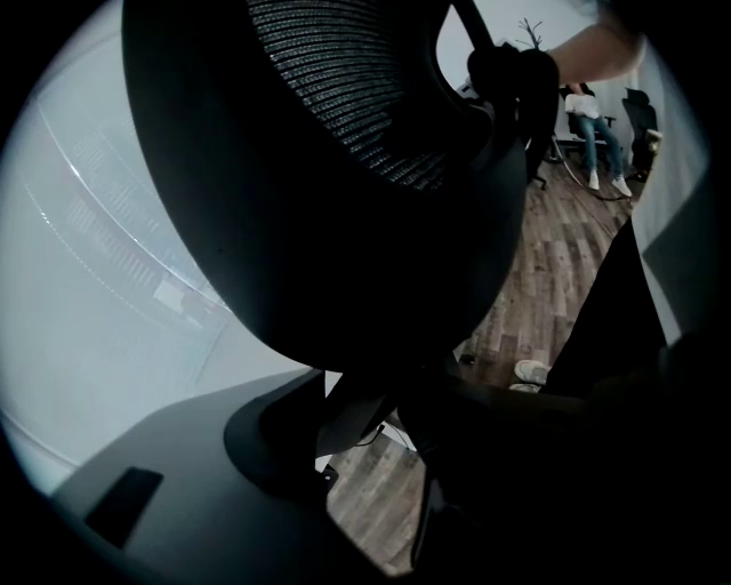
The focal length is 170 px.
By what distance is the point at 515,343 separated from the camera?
804mm

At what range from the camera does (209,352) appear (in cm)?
46.9

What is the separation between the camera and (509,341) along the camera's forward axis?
2.718 ft
